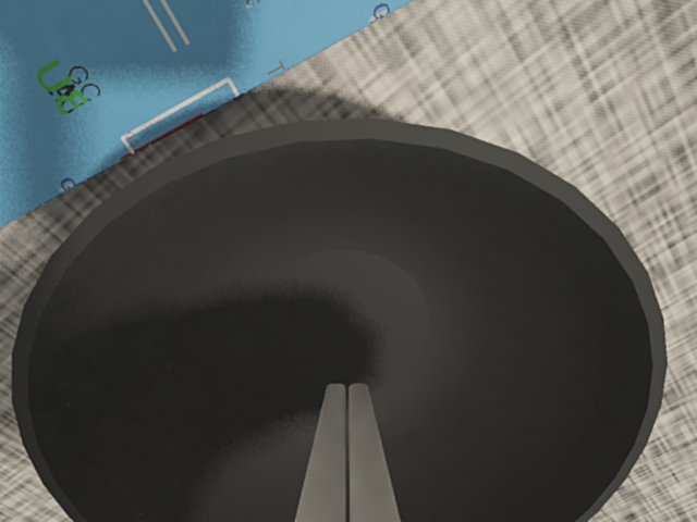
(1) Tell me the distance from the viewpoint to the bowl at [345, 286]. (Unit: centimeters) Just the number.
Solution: 12.6
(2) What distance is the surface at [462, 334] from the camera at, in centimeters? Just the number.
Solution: 13.3
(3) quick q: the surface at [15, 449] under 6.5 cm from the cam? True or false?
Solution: false
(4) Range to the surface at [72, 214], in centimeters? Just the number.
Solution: 11.7
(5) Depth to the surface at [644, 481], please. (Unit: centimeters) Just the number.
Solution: 17.7
